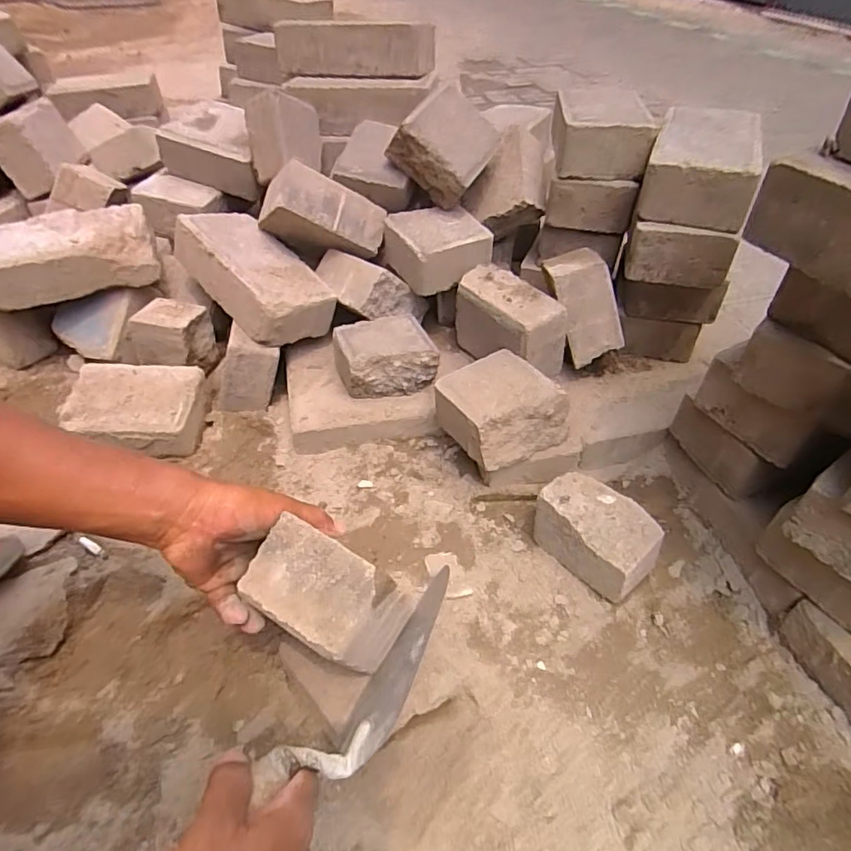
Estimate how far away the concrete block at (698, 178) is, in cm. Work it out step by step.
Edges: (644, 171), (762, 170)
Physical size ≈ 13.1 cm
Size in pixels = √((762 - 644)² + (171 - 170)²) = 118 px
Focal length ≈ 540 px
Distance from the camera = focal length · physical size / size in pixels = 540 · 13.1 / 118 = 59.9 cm
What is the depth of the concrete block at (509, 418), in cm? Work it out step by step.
Edges: (447, 434), (558, 384)
Physical size ≈ 13.4 cm
Size in pixels = √((558 - 447)² + (434 - 384)²) = 122 px
Distance from the camera = focal length · physical size / size in pixels = 540 · 13.4 / 122 = 59.3 cm
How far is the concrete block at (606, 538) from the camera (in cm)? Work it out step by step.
Edges: (542, 488), (647, 575)
Physical size ≈ 13.7 cm
Size in pixels = √((647 - 542)² + (575 - 488)²) = 136 px
Distance from the camera = focal length · physical size / size in pixels = 540 · 13.7 / 136 = 54.4 cm
